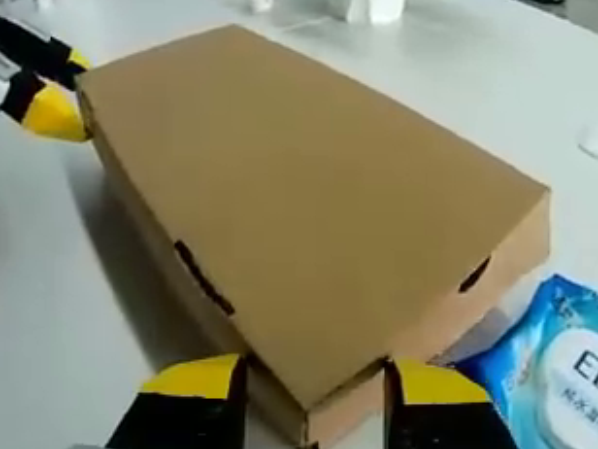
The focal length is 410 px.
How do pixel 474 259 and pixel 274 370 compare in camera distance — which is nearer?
pixel 274 370

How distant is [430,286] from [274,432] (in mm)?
114

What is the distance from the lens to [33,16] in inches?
30.62

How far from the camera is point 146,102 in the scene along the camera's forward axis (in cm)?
22.1

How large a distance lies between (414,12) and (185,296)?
2.351 feet

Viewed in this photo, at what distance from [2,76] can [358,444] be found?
0.290 metres

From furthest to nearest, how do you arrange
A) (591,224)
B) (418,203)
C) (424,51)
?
1. (424,51)
2. (591,224)
3. (418,203)

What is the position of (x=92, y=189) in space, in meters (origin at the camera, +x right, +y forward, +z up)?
(-0.175, 0.316, 0.025)

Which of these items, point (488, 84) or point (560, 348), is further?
point (488, 84)

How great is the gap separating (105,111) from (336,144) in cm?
13.7

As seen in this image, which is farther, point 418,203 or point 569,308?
point 569,308

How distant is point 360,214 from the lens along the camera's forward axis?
0.156 meters

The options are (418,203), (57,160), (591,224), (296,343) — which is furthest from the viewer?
(57,160)

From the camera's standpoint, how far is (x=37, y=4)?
2.710ft

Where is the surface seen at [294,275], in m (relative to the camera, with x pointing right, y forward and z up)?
(-0.002, 0.137, -0.017)

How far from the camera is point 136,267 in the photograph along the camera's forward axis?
26.1cm

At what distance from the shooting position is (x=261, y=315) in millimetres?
126

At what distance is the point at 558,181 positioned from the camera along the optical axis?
323 mm

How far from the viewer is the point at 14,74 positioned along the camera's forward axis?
0.202m

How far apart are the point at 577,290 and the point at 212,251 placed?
0.200m

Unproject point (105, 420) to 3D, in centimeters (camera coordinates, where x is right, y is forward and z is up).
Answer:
(-10.2, 18.5, -10.8)

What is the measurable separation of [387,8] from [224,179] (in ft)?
1.863

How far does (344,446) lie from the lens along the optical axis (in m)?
0.181
